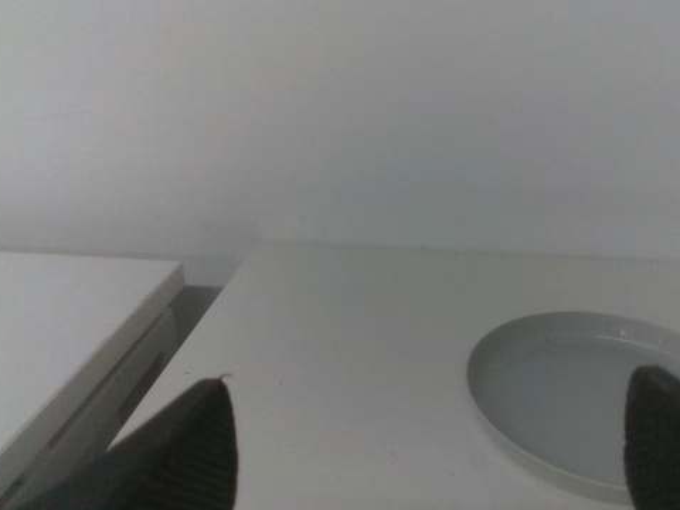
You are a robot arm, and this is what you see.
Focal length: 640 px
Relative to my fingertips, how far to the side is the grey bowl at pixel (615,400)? right: 13.7 cm
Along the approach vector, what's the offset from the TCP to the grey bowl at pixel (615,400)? approx. 27.2 cm
